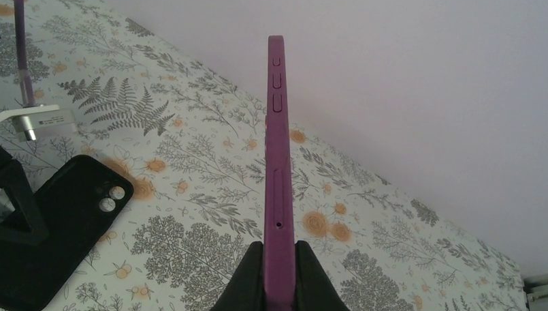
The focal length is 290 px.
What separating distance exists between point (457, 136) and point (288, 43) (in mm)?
282

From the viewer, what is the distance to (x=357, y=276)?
394 mm

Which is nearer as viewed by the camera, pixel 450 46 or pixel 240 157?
pixel 450 46

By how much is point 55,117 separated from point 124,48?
255 millimetres

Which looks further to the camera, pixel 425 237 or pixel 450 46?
pixel 425 237

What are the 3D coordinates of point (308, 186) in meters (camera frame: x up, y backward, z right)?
(-0.048, -0.454, 0.054)

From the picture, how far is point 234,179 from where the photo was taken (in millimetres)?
416

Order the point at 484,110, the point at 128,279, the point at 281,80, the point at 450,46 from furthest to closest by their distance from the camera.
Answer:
1. the point at 484,110
2. the point at 450,46
3. the point at 128,279
4. the point at 281,80

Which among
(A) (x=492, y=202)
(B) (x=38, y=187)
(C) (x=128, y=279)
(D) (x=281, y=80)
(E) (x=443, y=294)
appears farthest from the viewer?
(A) (x=492, y=202)

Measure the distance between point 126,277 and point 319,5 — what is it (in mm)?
396

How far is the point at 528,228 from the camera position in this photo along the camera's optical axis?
46.1 centimetres

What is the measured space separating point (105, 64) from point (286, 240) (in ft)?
1.602

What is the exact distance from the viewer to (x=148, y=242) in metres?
0.330

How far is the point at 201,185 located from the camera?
1.287 ft

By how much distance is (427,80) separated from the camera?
38.5cm

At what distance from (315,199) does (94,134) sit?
31.8cm

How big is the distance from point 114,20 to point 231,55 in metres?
0.223

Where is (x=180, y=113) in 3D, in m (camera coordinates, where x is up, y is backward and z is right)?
(0.064, -0.449, -0.144)

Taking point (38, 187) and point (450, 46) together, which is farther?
point (450, 46)

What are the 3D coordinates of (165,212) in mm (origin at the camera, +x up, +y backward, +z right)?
(-69, -355, -132)

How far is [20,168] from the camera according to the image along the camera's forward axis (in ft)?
0.824

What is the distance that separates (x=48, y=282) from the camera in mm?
275

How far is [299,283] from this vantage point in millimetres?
69
